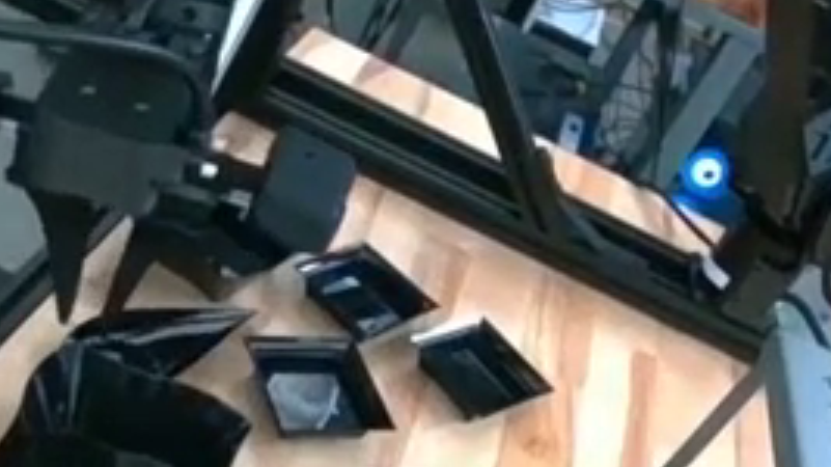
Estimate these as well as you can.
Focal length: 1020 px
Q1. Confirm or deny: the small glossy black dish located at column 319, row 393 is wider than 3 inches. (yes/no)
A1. No.

